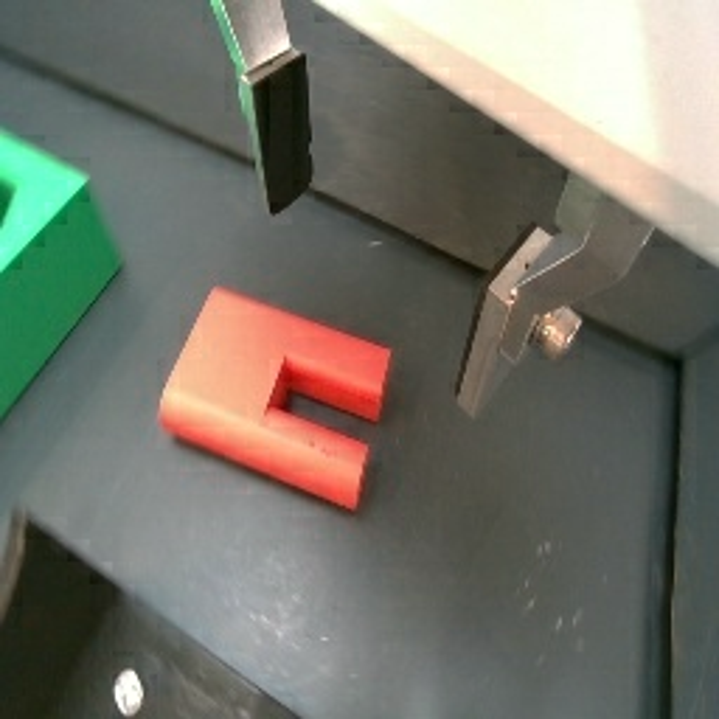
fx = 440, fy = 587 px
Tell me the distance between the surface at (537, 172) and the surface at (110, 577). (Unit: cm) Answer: 27.1
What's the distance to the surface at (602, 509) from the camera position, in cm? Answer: 21.4
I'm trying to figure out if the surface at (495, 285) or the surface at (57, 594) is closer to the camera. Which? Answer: surface at (495, 285)
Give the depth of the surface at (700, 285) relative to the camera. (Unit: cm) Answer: 23.4
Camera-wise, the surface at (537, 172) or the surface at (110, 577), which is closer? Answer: surface at (110, 577)
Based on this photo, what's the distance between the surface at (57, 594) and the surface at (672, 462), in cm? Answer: 28.1
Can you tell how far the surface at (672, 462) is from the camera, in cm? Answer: 22.6
